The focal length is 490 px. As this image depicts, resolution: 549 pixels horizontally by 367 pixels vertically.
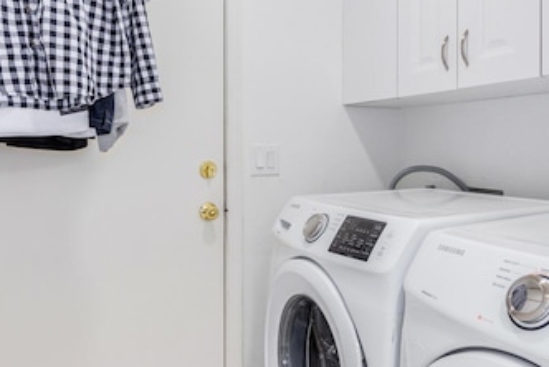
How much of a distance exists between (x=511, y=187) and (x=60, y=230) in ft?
5.12

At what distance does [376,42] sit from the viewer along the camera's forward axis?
1856mm

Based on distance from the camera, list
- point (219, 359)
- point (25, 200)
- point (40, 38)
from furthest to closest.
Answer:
point (219, 359) > point (25, 200) > point (40, 38)

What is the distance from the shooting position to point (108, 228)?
69.1 inches

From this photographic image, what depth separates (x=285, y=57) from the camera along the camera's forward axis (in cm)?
196

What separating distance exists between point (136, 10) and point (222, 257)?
94 centimetres

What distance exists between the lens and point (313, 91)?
2.03 m

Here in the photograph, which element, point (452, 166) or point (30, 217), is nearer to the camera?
point (30, 217)

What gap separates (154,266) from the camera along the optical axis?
183 centimetres

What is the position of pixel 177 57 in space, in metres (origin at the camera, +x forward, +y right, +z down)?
(1.80, -0.34, -0.46)

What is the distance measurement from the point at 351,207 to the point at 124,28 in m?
0.83

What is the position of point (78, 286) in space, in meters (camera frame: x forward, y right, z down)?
(1.73, -0.63, 0.33)

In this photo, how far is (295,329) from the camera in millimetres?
1564

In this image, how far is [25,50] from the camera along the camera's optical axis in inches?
51.0

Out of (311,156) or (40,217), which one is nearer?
(40,217)

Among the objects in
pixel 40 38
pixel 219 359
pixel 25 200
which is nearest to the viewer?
pixel 40 38

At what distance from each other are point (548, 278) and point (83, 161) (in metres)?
1.45

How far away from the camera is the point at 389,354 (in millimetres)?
1066

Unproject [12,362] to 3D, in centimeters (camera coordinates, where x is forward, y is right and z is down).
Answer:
(167, -79, 55)

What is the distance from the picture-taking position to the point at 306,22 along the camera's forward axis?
1995mm

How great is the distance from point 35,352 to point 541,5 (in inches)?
72.3

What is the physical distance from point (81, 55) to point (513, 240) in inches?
45.3
